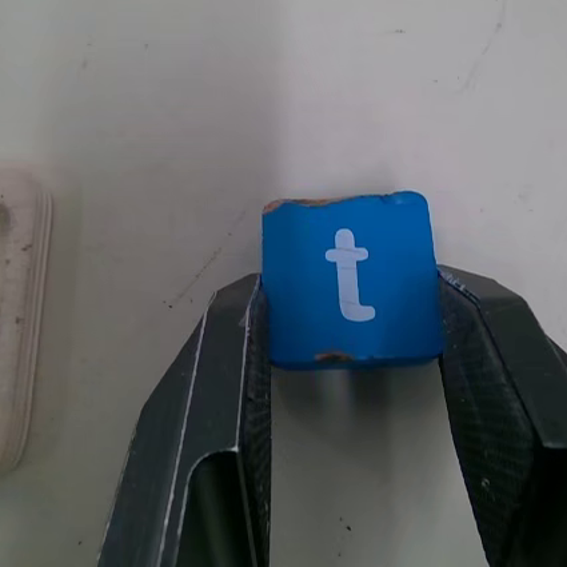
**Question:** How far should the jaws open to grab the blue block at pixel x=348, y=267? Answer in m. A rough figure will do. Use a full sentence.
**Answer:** The width of the blue block at pixel x=348, y=267 is 0.03m.

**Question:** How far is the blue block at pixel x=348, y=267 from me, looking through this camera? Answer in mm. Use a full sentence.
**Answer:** In this image, the depth of the blue block at pixel x=348, y=267 is roughly 94mm.

